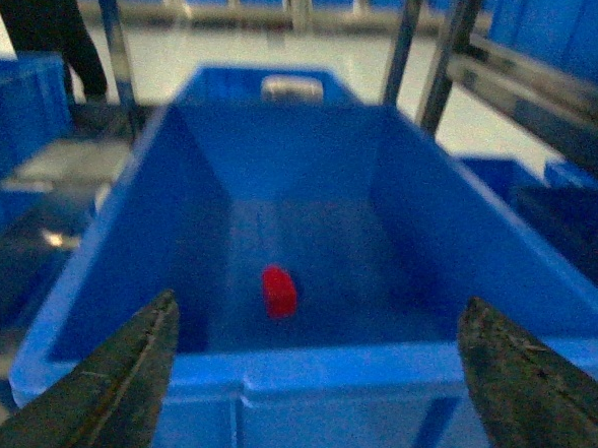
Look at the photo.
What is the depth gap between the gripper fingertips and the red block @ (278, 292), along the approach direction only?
10.6 in

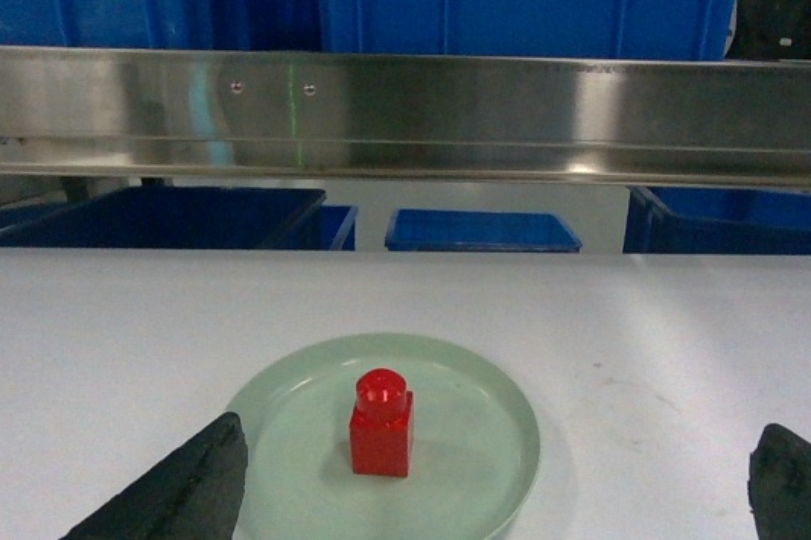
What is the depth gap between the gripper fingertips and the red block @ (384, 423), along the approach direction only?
6.5 in

